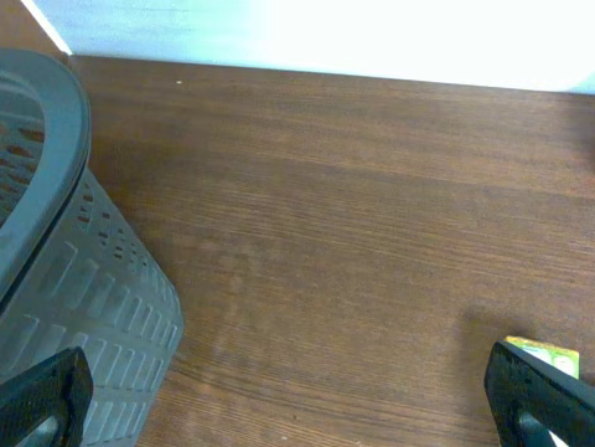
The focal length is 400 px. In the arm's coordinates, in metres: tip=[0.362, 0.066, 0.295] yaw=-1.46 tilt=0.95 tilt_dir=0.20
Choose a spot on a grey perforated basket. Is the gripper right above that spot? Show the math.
Grey perforated basket: at (24, 265)
Where the gripper would land: (331, 418)
Offset right in the picture ≈ -0.104 m
Offset up in the picture ≈ 0.042 m
Picture right, in the arm's axes = (cos(yaw), sin(yaw)) = (cos(-1.46), sin(-1.46)) = (0.111, -0.994)
Picture up, in the arm's axes = (-sin(yaw), cos(yaw)) = (0.994, 0.111)
Move = offset right × picture right + offset up × picture up = -0.104 × (0.111, -0.994) + 0.042 × (0.994, 0.111) = (0.030, 0.108) m
Goal = tip + move = (0.362, 0.066) + (0.030, 0.108) = (0.392, 0.174) m
Length of the move = √(0.030² + 0.108²) = 0.112 m
Lined up (within 0.02 m)? 0.112 ≥ 0.02, so no
